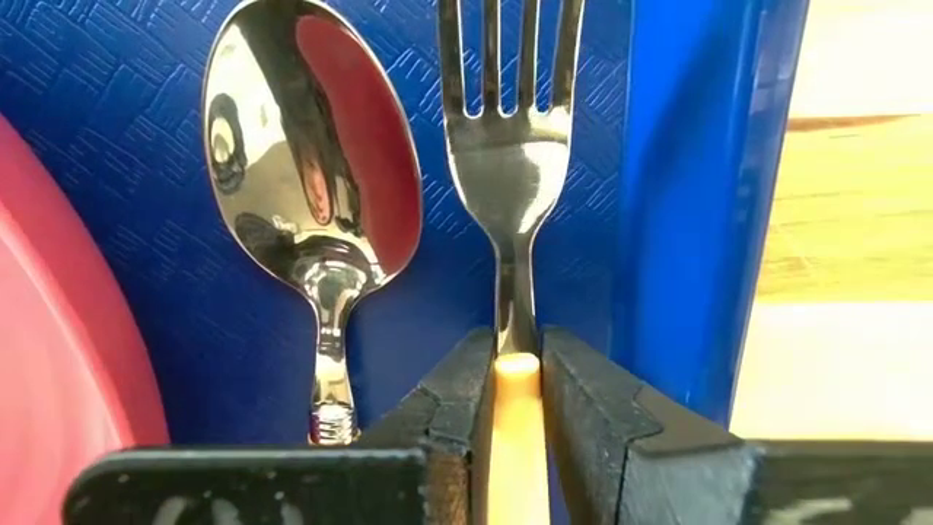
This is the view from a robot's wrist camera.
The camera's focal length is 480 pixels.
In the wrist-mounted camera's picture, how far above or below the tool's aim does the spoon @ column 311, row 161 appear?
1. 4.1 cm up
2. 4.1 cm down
1

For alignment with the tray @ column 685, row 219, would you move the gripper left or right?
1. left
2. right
2

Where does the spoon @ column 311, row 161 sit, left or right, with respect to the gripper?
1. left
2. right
1

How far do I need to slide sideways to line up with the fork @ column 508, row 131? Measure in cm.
0.4 cm left

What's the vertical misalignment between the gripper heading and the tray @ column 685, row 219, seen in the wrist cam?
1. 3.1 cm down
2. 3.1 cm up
2

